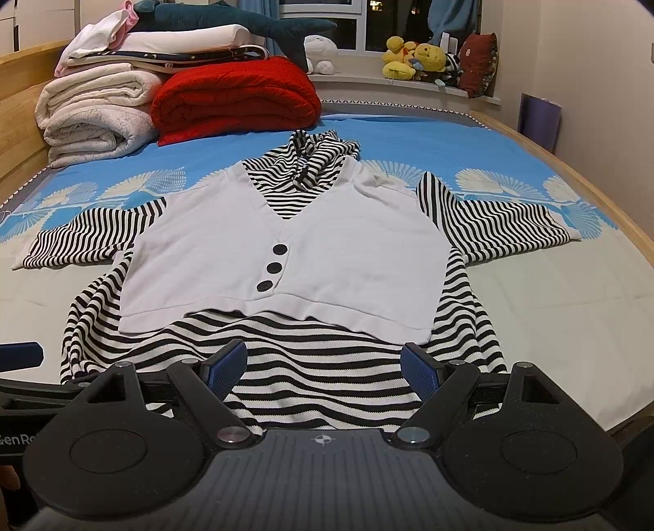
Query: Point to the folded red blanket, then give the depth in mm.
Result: 235,98, 822 millimetres
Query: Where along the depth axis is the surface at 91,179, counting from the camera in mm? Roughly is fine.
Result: Roughly 716 millimetres.
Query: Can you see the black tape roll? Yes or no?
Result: No.
